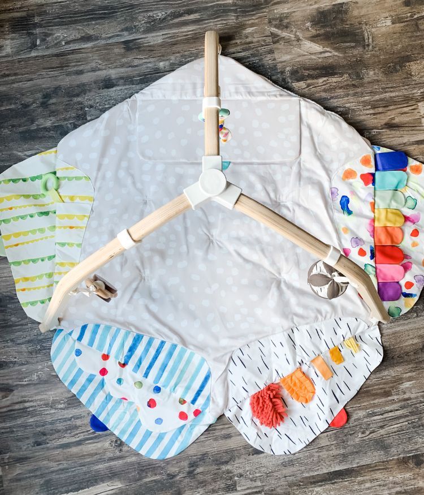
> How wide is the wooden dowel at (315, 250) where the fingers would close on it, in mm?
My estimate is 39 mm.
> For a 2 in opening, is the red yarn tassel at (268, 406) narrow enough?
No.
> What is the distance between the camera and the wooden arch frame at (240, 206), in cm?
That's 177.7 cm.
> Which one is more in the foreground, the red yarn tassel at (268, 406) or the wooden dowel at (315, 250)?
The wooden dowel is the nearer one.
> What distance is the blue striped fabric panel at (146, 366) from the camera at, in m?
Close to 2.213 m.
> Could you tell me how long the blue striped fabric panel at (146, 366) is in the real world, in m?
Maybe 0.558 m.
